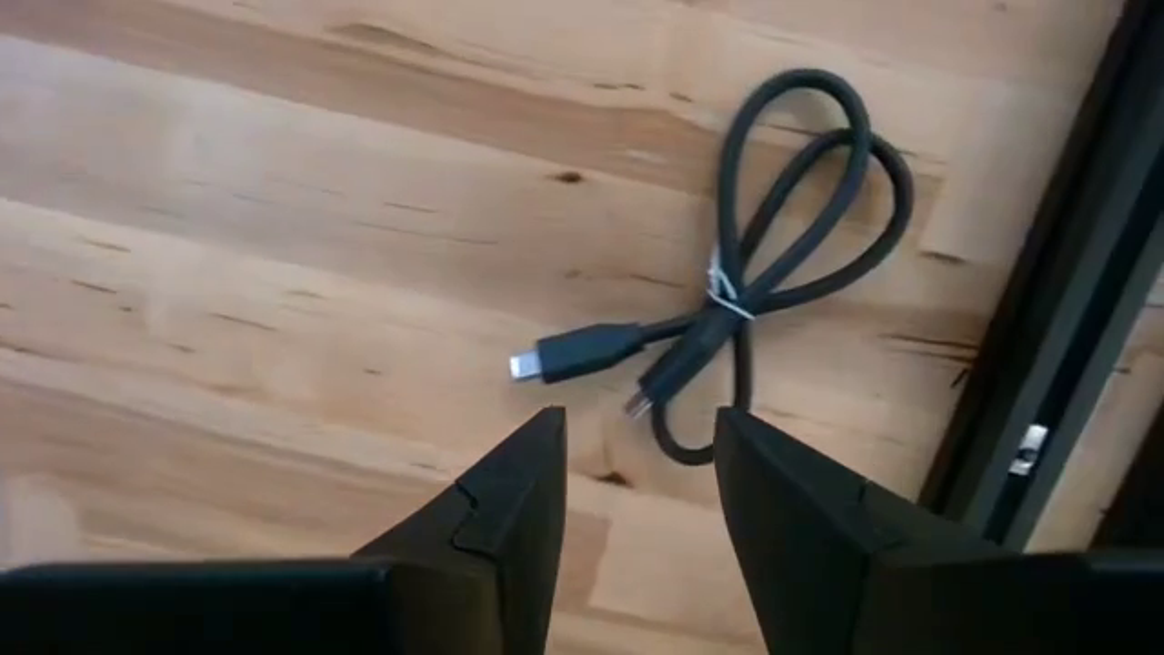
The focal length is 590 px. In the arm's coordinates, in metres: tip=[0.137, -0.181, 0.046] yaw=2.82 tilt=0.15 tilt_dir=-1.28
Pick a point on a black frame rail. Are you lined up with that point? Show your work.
Black frame rail: pixel (1084, 273)
Where the gripper would land: (650, 347)
Error right in the image ≈ 0.107 m
Error up in the image ≈ 0.024 m
Image right, in the arm's axes = (cos(yaw), sin(yaw)) = (cos(2.82), sin(2.82)) = (-0.949, 0.316)
Image up, in the arm's axes = (-sin(yaw), cos(yaw)) = (-0.316, -0.949)
Move = error right * image right + error up * image up = 0.107 * (-0.949, 0.316) + 0.024 * (-0.316, -0.949) = (-0.109, 0.011) m
New position = tip + move = (0.137, -0.181) + (-0.109, 0.011) = (0.028, -0.170) m
Length of the move = sqrt((-0.109)^2 + 0.011^2) = 0.110 m
Lined up (within 0.02 m)? 0.110 >= 0.02, so no
